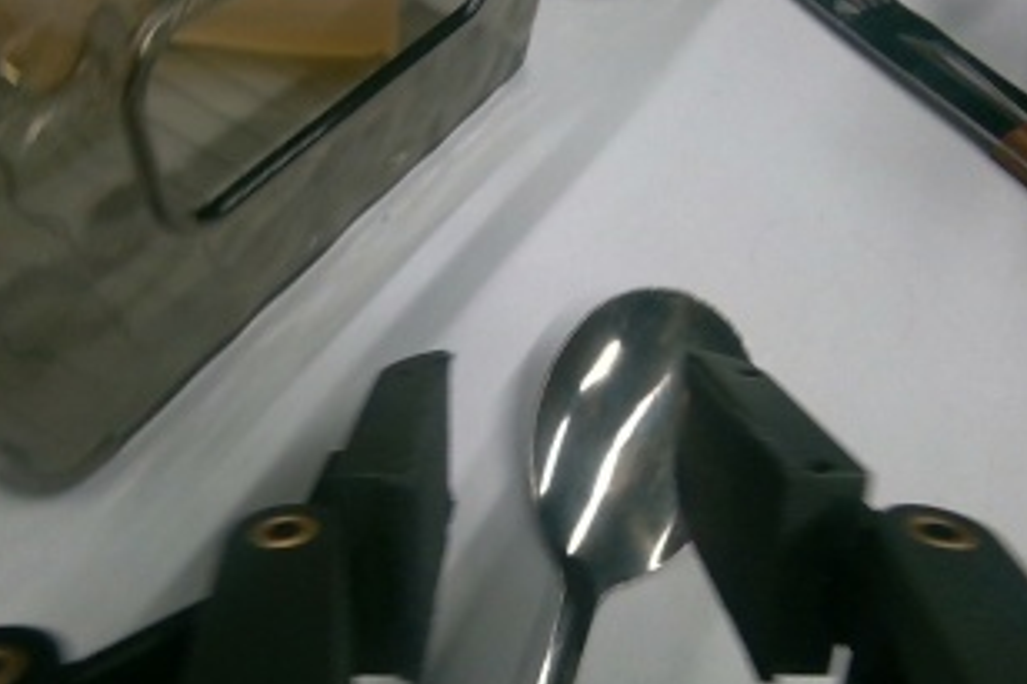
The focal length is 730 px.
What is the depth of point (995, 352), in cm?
16.2
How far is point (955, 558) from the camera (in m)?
0.061
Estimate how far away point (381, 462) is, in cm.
7.6
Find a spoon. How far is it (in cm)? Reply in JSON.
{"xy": [615, 392], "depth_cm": 12.1}
